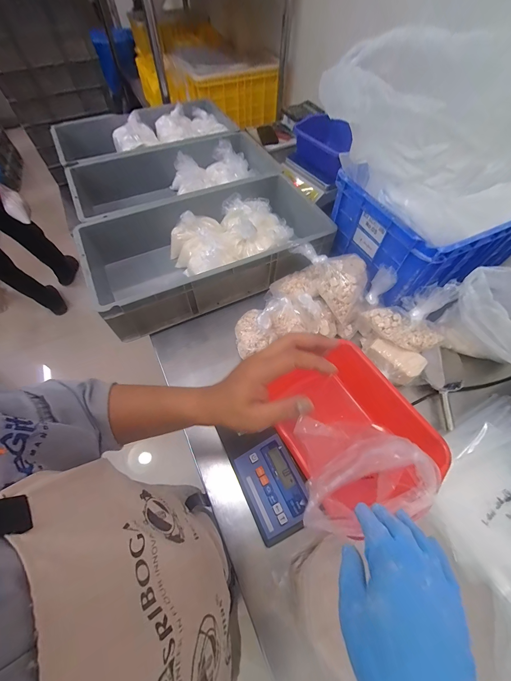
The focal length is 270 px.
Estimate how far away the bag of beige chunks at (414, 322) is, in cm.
59.1
